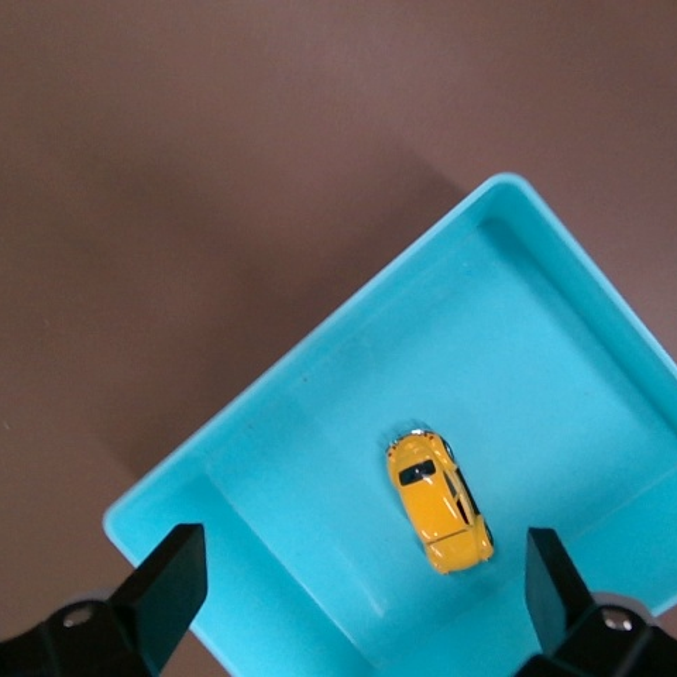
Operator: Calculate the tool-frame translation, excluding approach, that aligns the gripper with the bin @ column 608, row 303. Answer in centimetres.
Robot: Right 12.0 centimetres, then up 6.4 centimetres
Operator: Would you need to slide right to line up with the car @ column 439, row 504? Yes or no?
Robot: Yes
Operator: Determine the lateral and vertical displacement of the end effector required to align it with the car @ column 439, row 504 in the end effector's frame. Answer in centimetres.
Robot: Right 3.5 centimetres, then down 7.5 centimetres
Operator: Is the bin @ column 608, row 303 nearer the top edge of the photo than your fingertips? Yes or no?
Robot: Yes
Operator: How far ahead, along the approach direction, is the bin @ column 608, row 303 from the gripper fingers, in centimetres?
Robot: 13.6 centimetres
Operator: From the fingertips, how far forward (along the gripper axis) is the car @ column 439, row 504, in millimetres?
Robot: 198 millimetres
